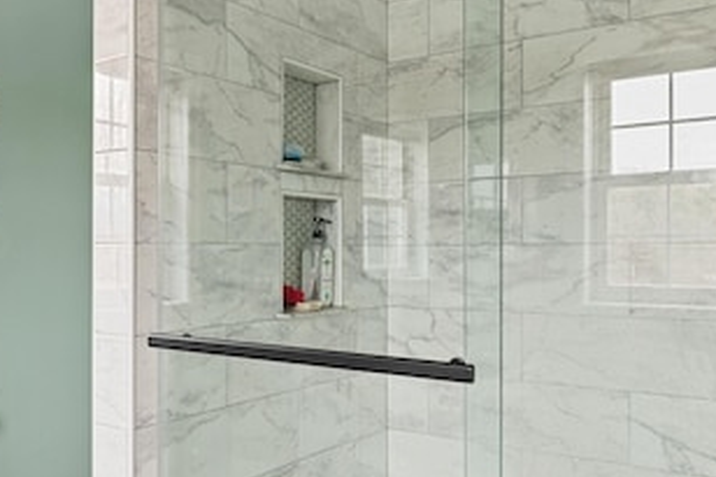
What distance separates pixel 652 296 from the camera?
6.33 feet

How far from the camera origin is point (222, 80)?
1634mm

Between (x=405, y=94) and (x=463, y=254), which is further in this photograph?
(x=405, y=94)

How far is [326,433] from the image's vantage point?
1.81 meters

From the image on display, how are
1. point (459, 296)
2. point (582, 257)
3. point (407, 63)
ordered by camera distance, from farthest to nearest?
point (582, 257), point (407, 63), point (459, 296)

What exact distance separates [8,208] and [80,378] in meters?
0.66

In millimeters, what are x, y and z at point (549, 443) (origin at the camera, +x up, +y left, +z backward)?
(-545, -503, -2024)

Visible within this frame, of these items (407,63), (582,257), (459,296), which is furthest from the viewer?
(582,257)

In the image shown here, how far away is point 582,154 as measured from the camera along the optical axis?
2.00m

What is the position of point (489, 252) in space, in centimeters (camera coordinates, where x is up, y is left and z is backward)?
(-3, -23, -133)

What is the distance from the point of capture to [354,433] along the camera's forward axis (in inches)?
74.5

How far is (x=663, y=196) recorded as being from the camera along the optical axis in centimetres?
192

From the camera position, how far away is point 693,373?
6.16 feet

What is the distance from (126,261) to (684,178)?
1.34 m

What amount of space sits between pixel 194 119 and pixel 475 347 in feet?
2.57

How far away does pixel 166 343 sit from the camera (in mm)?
1555

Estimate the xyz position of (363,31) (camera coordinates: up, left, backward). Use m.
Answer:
(0.47, -0.01, -1.73)

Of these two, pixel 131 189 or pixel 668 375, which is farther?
pixel 668 375

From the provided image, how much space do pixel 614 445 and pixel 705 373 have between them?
29 cm

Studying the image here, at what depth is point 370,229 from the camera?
174 centimetres

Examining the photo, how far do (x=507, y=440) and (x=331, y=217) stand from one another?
0.84 metres

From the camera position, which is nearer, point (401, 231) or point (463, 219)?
point (463, 219)

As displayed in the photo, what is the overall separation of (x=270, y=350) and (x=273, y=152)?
1.42 feet
